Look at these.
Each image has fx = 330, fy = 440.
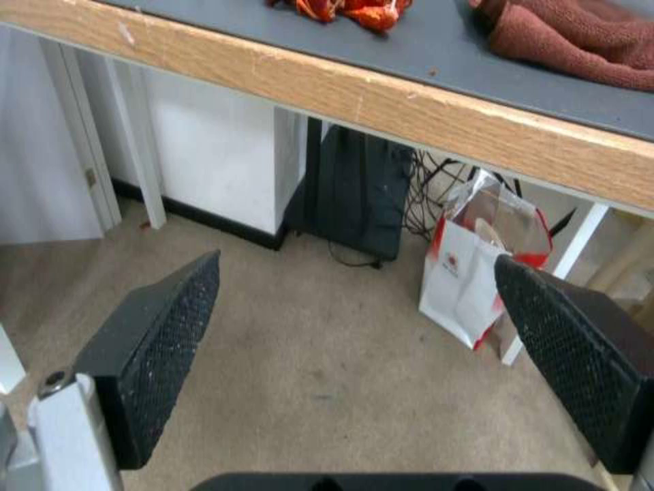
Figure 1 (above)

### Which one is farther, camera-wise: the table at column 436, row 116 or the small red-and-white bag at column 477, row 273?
small red-and-white bag

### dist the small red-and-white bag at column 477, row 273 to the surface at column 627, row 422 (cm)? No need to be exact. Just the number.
94

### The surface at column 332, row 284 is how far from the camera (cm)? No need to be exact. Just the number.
115

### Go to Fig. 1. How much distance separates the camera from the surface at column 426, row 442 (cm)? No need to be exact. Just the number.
88

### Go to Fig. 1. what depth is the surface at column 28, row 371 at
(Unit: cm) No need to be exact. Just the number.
89

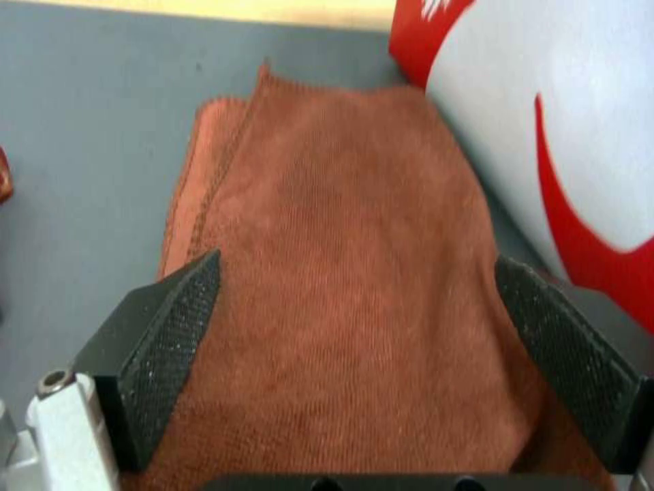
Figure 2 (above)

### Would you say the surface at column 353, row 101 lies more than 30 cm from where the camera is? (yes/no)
No.

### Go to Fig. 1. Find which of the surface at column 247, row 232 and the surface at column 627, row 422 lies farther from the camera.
surface at column 247, row 232

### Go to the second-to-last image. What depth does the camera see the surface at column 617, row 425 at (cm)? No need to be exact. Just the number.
7

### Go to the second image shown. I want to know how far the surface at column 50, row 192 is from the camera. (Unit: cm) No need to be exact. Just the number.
17

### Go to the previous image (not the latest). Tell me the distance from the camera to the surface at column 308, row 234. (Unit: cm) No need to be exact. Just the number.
127

